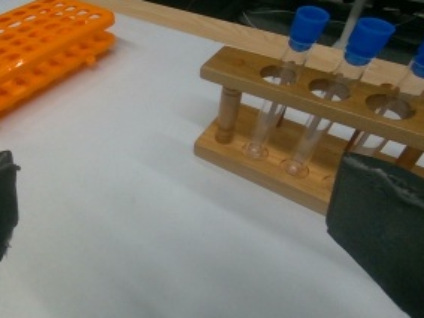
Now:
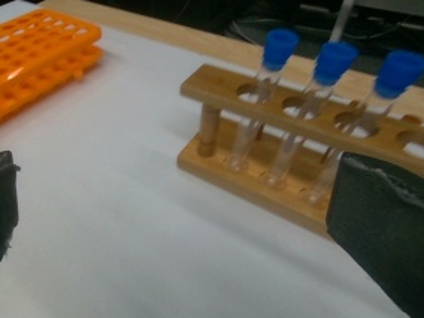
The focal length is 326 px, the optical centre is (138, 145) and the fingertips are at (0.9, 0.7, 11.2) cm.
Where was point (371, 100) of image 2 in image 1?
[408, 80]
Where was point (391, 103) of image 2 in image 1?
out of view
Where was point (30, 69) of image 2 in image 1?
[42, 55]
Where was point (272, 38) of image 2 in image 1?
[301, 14]
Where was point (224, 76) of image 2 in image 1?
[246, 58]
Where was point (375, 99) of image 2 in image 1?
[413, 78]
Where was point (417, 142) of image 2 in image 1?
out of view
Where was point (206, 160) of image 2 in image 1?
[225, 147]
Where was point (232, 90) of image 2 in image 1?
[255, 71]
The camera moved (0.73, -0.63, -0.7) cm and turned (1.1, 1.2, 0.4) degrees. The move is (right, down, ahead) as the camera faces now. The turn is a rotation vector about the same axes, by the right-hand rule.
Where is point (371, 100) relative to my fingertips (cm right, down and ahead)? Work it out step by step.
In image 1: (408, 80)
Lens distortion: small
Without the rotation = (408, 80) rotated by (-1.1, -1.2, -0.4) degrees = (395, 86)
Disparity in x = 395 - 371 = 24 px
Pixels from centre = 395 - 138 = 257 px
Depth = (focal length * move right - pixels from centre * move ahead) / disparity = (326 * 0.73 - 257 * (-0.7)) / 24 = (237.98 - (-179.9)) / 24 = 417.88 / 24 = 17.4 cm
Right of the camera: about 12.6 cm
Down from the camera: about -2.4 cm
From the fingertips = (right, down, depth) - fingertips = (12.6, -2.4, 17.4) - (0.9, 0.7, 11.2) = (11.7, -3.1, 6.2) cm
Between the fingers? no
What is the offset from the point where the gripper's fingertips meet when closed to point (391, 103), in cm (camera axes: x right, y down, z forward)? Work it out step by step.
In image 1: out of view, so can't triangulate
Depth by eye: about 16.6 cm
Right of the camera: about 13.1 cm
Down from the camera: about -2.2 cm
From the fingertips = (right, down, depth) - fingertips = (13.1, -2.2, 16.6) - (0.9, 0.7, 11.2) = (12.2, -2.9, 5.4) cm
Between the fingers? no
